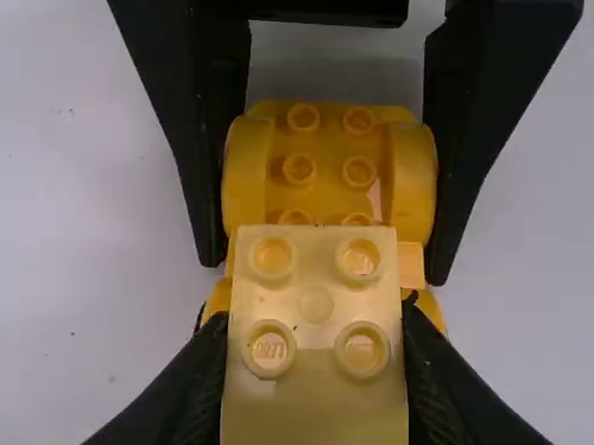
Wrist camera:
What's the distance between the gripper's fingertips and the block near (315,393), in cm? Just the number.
1.6
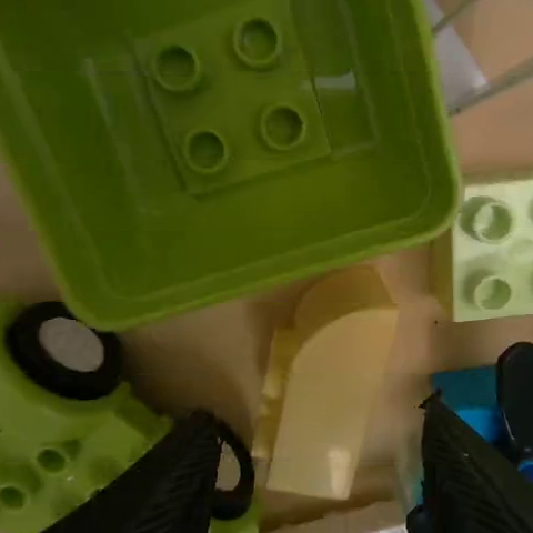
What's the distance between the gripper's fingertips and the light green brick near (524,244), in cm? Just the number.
6.1
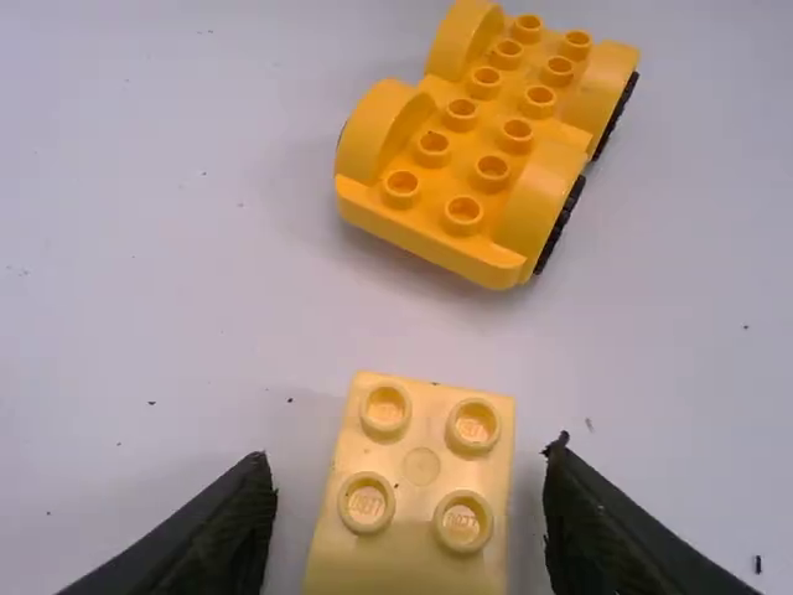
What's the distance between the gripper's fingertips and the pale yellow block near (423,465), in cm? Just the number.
1.1
